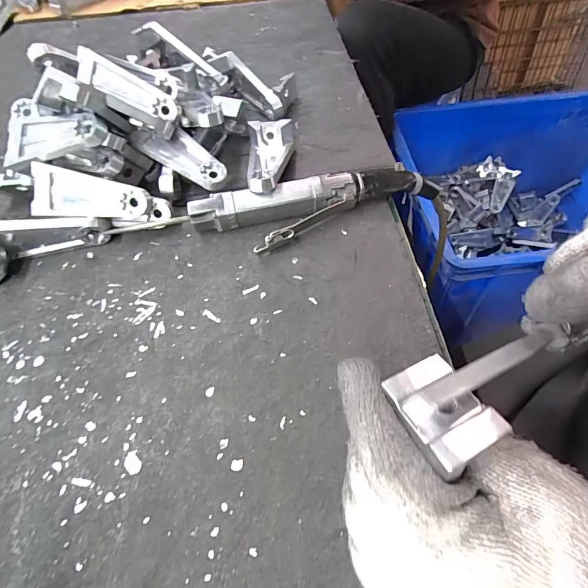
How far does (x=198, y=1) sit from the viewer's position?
635 mm

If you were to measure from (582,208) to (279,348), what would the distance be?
97.2 cm

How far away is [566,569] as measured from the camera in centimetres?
13.8

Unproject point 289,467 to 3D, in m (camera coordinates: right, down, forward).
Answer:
(-0.001, 0.103, 0.237)

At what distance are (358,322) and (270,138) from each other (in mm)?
213

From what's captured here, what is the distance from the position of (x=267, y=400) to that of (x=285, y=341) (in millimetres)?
43

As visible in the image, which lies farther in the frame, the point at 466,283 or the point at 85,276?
the point at 466,283

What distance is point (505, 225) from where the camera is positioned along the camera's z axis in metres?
0.829

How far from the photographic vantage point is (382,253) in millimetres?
316

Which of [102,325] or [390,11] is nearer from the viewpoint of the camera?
[102,325]

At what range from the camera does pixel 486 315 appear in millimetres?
633

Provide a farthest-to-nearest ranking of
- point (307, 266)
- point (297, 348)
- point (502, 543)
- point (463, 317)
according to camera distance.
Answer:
point (463, 317) > point (307, 266) > point (297, 348) > point (502, 543)

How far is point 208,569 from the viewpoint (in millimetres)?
216

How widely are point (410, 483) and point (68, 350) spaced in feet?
0.832

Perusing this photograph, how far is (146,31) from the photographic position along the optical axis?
0.371 meters

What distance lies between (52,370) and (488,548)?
281mm

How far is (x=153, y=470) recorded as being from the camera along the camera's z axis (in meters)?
0.244

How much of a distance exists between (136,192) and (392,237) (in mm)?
221

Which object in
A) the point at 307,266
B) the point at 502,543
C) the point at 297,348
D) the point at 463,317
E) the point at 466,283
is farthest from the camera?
the point at 463,317

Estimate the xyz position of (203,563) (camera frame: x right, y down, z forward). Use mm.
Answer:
(-46, 141, 218)

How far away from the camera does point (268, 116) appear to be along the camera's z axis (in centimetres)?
40.7

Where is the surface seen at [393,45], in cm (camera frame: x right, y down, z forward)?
(15.4, -38.1, 53.8)
